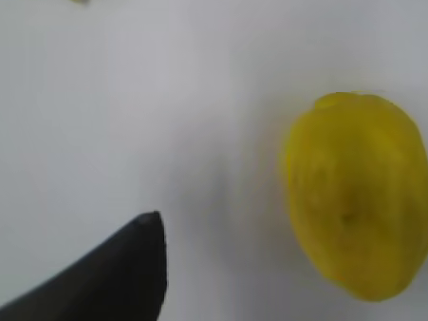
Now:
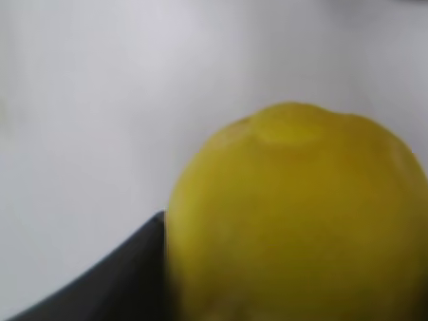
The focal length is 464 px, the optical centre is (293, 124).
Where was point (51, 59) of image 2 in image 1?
out of view
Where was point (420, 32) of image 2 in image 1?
out of view
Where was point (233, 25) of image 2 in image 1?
out of view
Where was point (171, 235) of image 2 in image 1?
on the gripper
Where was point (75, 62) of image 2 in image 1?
out of view
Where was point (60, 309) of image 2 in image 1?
on the gripper
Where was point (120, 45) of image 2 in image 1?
out of view
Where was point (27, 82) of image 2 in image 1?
out of view
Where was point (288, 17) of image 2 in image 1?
out of view
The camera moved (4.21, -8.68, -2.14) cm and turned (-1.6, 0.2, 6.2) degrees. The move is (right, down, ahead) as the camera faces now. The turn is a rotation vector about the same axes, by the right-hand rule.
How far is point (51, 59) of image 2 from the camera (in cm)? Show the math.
Same point in image 1: out of view, so can't triangulate
Depth by eye ≈ 21.7 cm
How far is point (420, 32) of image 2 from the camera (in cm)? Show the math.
Same point in image 1: out of view, so can't triangulate
Depth by eye ≈ 23.9 cm
